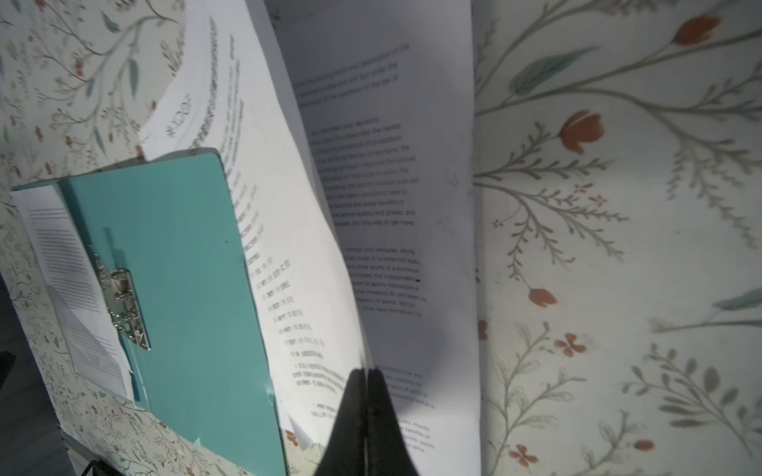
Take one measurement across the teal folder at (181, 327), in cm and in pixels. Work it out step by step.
Physical size ≈ 31.2 cm
Endpoints: (137, 166), (216, 452)
Size in pixels = √((216 - 137)² + (452 - 166)²) = 297 px
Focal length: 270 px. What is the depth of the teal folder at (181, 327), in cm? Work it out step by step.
Distance from the camera = focal length × physical size / size in pixels = 270 × 31.2 / 297 = 28.4 cm
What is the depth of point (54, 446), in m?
0.642
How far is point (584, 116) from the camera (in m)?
0.113
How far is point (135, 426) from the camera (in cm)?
42.1
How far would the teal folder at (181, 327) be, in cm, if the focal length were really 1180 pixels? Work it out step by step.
Distance from the camera = focal length × physical size / size in pixels = 1180 × 31.2 / 297 = 124.0 cm
